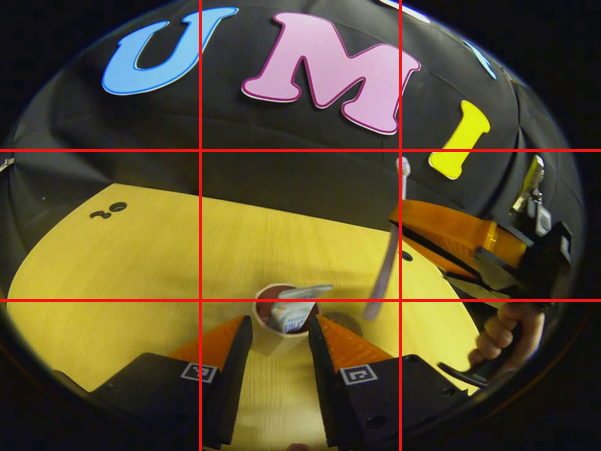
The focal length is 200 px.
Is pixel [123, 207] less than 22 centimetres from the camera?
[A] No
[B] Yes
A
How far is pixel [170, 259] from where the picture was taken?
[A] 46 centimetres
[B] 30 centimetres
B
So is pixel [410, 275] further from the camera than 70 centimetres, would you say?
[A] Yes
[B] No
B
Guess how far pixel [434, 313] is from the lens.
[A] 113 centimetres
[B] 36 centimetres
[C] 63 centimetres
B
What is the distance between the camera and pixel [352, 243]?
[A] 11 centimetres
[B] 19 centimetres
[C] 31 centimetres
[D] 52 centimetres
D
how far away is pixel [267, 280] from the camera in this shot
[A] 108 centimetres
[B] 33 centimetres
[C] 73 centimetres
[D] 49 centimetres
B
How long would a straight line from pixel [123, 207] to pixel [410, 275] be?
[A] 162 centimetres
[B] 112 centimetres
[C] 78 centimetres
C
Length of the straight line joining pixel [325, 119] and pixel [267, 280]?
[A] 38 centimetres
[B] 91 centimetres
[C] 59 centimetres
A
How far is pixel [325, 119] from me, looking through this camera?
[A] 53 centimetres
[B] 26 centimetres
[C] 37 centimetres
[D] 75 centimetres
C
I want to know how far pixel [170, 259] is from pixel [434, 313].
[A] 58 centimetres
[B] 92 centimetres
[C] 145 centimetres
A
